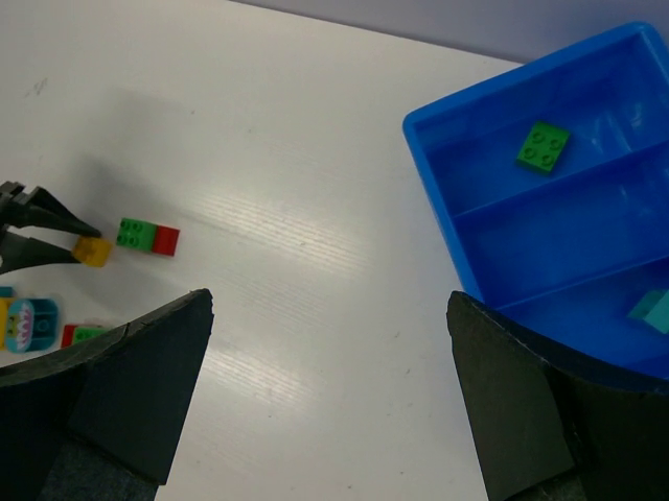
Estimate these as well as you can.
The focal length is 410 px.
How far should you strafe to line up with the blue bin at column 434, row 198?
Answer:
Right 76 mm.
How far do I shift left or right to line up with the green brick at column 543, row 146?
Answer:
Right 185 mm.
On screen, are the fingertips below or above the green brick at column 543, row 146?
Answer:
Below.
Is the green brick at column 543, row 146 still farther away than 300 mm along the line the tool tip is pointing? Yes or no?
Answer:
No.
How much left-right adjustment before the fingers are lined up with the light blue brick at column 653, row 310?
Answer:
Right 250 mm.
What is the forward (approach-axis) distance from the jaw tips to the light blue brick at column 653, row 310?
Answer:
88 mm.
